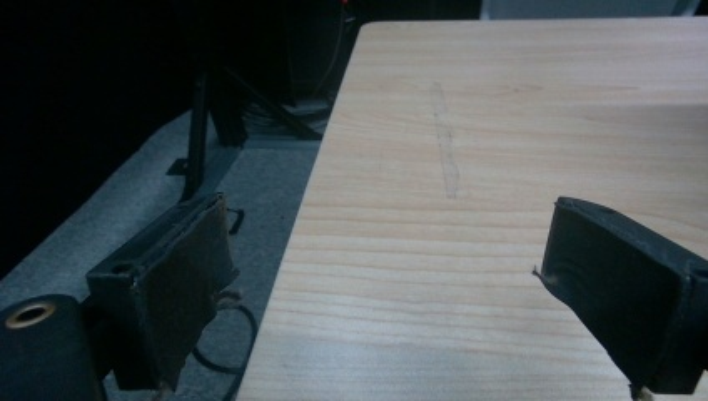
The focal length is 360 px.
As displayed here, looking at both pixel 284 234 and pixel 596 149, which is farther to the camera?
pixel 284 234

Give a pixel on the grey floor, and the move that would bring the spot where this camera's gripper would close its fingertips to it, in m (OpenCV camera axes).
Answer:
[241,176], offset (-0.425, -0.098, 1.220)

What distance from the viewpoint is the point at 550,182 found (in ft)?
0.656

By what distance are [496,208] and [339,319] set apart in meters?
0.100

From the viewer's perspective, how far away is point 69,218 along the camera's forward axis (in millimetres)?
1110

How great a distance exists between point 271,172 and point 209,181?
217mm

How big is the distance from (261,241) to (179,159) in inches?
21.60

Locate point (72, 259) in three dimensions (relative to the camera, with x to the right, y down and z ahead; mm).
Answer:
(-811, 170, 1036)

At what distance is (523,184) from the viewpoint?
200 mm

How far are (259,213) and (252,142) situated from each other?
37.4cm

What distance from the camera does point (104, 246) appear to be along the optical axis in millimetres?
1074

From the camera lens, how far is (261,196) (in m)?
1.252

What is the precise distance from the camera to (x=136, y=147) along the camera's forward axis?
4.166 feet

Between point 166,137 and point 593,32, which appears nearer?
point 593,32

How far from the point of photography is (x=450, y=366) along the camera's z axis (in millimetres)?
126

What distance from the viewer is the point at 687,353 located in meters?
0.064

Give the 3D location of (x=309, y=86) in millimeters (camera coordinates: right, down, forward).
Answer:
(-177, -459, 1449)

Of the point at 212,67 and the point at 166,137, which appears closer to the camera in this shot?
the point at 212,67
